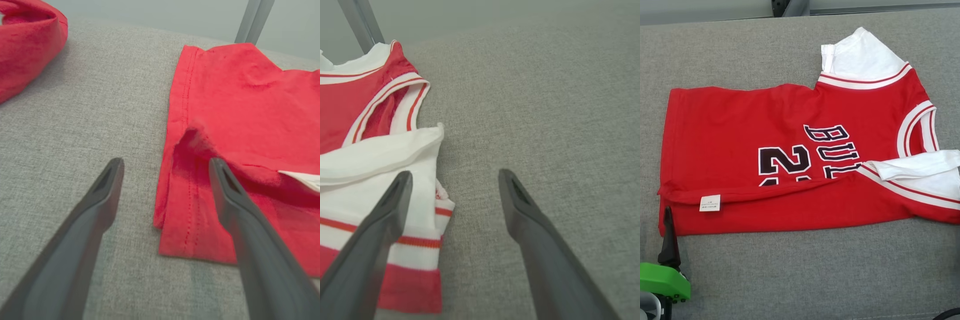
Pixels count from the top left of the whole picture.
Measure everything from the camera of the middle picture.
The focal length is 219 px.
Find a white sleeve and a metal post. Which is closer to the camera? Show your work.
White sleeve: pixel (350, 155), depth ~ 14.9 cm
Metal post: pixel (358, 22), depth ~ 59.4 cm
Compare the depths: 14.9 < 59.4
Answer: white sleeve
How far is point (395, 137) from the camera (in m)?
0.151
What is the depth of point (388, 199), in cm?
8.7
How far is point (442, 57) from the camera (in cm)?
26.0
